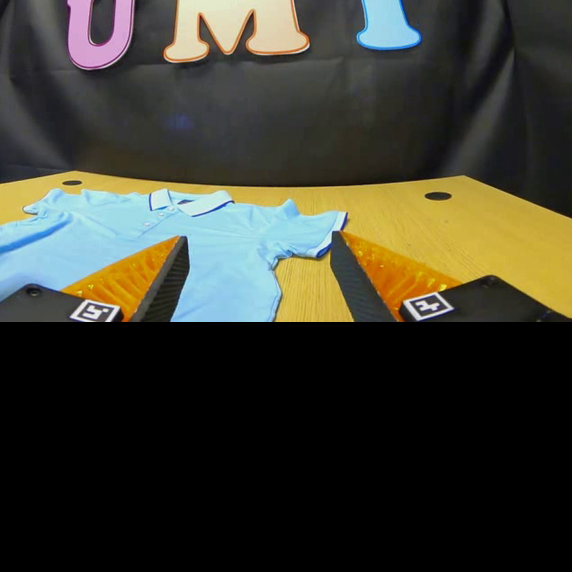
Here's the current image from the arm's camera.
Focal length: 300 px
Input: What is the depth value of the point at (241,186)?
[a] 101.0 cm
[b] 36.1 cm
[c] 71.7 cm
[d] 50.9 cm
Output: c
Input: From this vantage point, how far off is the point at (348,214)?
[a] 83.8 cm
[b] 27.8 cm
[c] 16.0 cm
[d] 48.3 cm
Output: d
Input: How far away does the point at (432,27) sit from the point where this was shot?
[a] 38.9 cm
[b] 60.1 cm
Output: b
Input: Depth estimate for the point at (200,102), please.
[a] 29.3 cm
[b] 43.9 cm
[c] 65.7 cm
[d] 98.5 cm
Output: c
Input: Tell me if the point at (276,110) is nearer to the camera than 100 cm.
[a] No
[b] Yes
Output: b
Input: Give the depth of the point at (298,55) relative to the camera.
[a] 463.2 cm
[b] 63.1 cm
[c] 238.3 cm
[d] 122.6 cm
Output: b
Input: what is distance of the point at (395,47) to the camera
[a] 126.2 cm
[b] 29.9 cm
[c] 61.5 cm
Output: c
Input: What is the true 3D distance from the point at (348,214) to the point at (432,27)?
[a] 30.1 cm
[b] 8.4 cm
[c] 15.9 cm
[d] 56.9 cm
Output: d
